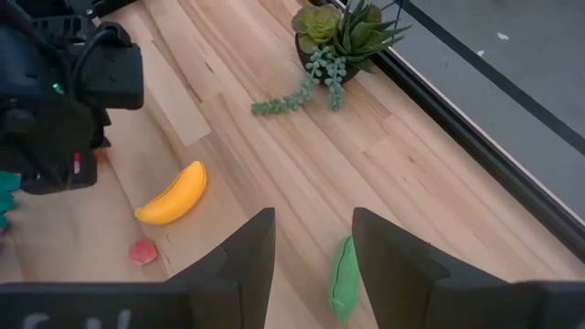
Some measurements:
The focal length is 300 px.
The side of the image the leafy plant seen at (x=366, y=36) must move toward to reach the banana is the left.
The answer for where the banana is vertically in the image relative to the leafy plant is down.
